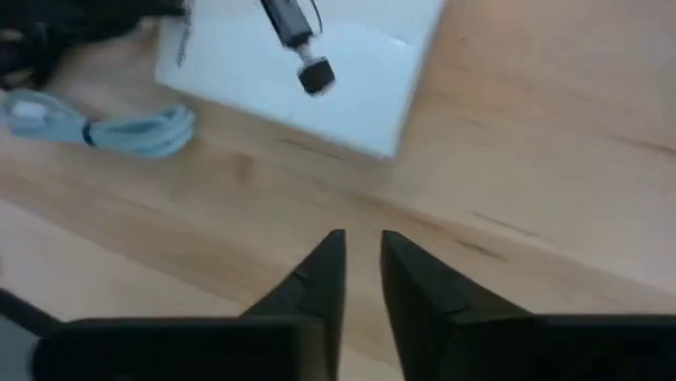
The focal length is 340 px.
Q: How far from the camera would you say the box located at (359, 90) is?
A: Around 5.3 inches
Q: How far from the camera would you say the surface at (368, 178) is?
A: Around 6.0 inches
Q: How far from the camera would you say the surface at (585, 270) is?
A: Around 5.2 inches
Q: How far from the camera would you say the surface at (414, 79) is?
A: Around 5.5 inches
